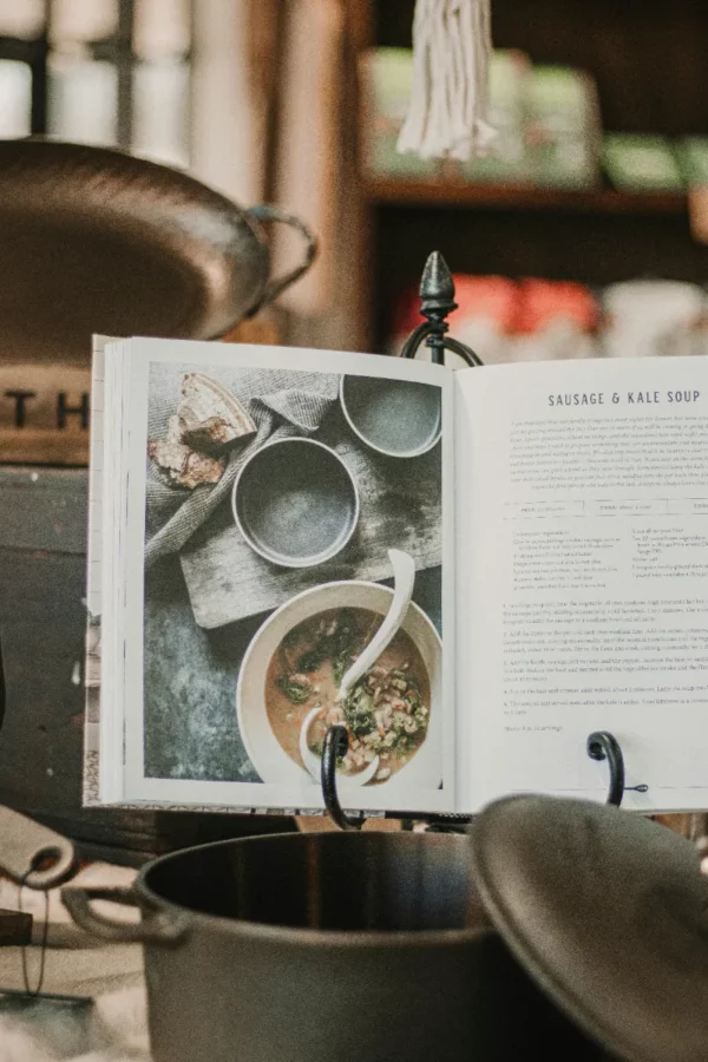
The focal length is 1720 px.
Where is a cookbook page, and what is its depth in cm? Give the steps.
Location: (284, 577)
Edges: (281, 351), (292, 807)
Size in the image = √((292 − 281)² + (807 − 351)²) = 456 px
Physical size ≈ 23.6 cm
Distance = focal length × physical size / size in the image = 1720 × 23.6 / 456 = 89.0 cm
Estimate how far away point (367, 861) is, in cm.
83.5
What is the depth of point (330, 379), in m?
0.92
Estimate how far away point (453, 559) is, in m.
0.92
